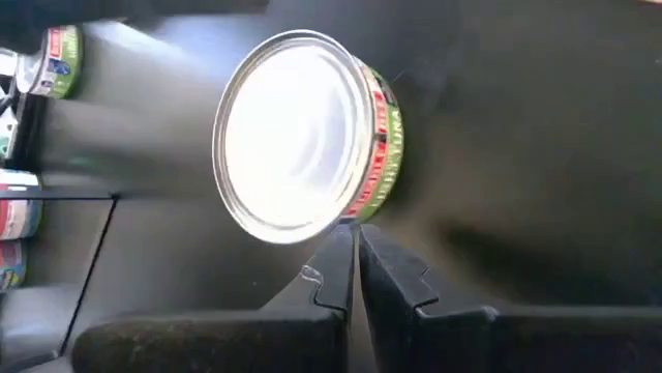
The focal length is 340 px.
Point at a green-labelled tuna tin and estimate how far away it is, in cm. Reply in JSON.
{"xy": [308, 143], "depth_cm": 13.1}
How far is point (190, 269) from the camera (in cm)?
23.4
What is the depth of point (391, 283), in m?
0.069
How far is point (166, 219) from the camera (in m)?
0.255
